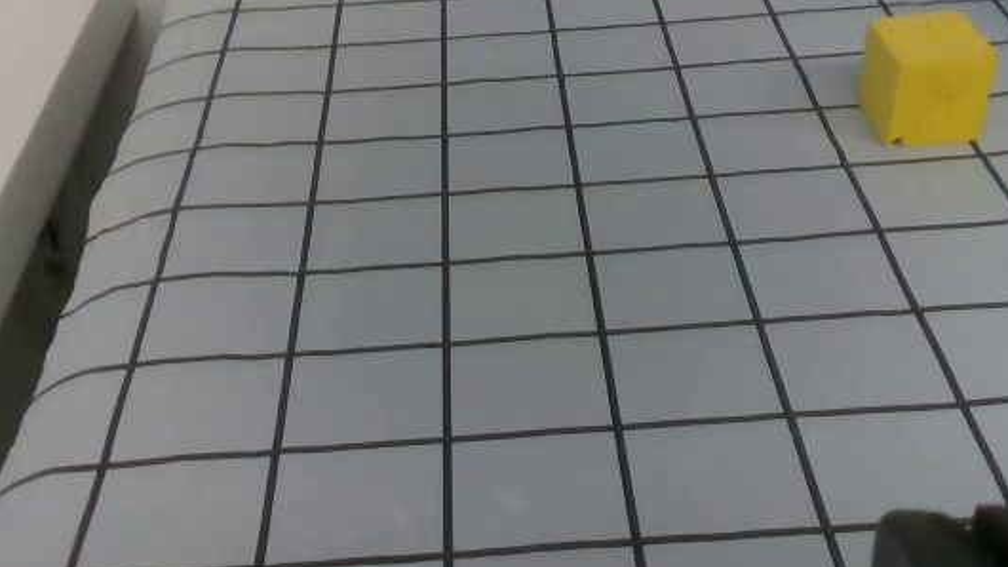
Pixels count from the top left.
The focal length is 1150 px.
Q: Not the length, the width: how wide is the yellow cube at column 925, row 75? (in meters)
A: 0.051 meters
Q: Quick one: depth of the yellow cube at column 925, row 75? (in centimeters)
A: 43.4 centimeters
